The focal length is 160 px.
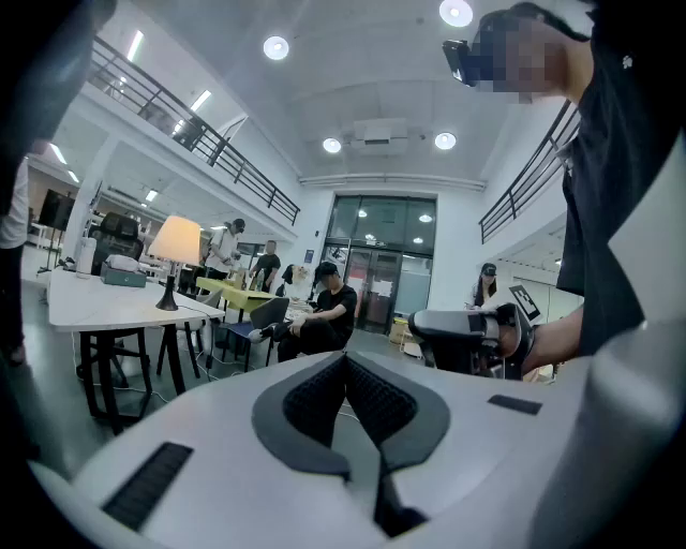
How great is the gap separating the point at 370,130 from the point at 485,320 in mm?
4797

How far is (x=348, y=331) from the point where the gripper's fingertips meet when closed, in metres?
1.413

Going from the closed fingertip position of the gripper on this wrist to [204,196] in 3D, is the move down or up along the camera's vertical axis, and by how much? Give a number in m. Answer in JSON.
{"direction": "up", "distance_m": 1.731}

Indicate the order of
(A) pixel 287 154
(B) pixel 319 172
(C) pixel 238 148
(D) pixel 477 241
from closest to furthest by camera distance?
(C) pixel 238 148 → (D) pixel 477 241 → (A) pixel 287 154 → (B) pixel 319 172

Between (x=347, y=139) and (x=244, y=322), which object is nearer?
(x=244, y=322)

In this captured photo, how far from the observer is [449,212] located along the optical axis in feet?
13.389

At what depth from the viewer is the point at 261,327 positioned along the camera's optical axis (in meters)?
1.218

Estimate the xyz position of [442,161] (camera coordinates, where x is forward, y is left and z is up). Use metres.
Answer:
(3.695, -2.852, 3.253)

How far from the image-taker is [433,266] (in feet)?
13.296

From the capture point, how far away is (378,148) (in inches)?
151.01

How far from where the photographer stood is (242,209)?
3.339 m

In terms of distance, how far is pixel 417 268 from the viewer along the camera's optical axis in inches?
172.58

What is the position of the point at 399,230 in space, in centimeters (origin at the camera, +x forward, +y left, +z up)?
(473.8, -172.2, 135.5)

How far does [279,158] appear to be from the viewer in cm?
422.0

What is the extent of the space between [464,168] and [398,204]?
232.8cm

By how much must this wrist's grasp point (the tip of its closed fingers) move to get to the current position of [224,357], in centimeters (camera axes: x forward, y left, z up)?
(119.1, 118.7, -78.0)

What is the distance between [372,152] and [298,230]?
134.01 inches

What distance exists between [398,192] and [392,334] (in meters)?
4.168

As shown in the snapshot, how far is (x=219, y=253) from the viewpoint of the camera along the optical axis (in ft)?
6.594

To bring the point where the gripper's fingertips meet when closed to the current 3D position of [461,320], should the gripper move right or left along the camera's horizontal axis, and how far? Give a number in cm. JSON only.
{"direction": "right", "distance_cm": 12.1}

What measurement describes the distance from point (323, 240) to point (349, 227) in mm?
975

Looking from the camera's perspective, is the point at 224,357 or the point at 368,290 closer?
the point at 224,357

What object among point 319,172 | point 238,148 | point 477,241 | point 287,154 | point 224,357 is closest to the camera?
point 224,357

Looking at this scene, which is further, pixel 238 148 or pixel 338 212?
pixel 338 212

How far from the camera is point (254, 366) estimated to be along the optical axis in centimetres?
143.7

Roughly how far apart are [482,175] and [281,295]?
710.6 centimetres

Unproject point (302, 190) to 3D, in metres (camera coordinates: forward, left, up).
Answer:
(5.587, 1.504, 3.138)
